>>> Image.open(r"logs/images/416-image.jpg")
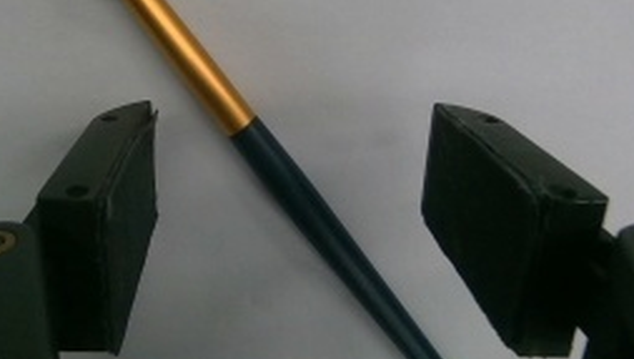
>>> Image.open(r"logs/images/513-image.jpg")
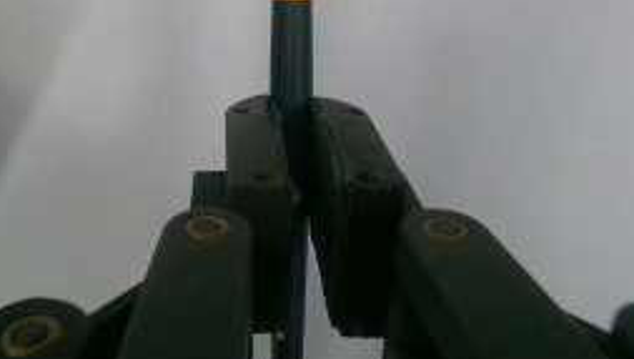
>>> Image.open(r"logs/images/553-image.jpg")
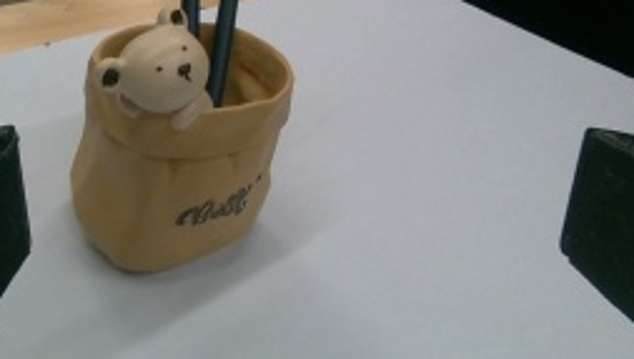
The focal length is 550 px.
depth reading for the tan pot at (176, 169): 0.183 metres
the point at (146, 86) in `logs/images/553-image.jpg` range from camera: 0.154 metres
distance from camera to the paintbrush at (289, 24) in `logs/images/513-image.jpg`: 0.086 metres
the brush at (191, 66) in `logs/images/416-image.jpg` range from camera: 0.106 metres
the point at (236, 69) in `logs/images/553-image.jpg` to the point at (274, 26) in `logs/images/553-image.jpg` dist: 0.200 metres
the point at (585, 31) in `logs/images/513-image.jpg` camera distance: 0.151 metres
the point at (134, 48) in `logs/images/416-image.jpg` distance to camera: 0.108 metres
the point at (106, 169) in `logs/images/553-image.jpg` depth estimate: 0.187 metres
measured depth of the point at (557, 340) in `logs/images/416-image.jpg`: 0.081 metres
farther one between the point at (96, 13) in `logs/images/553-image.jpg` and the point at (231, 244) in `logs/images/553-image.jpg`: The point at (96, 13) in `logs/images/553-image.jpg`
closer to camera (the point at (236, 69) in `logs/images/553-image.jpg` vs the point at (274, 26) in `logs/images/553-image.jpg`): The point at (236, 69) in `logs/images/553-image.jpg`
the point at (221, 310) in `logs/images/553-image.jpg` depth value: 0.213 metres
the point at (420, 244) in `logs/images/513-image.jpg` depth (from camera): 0.073 metres
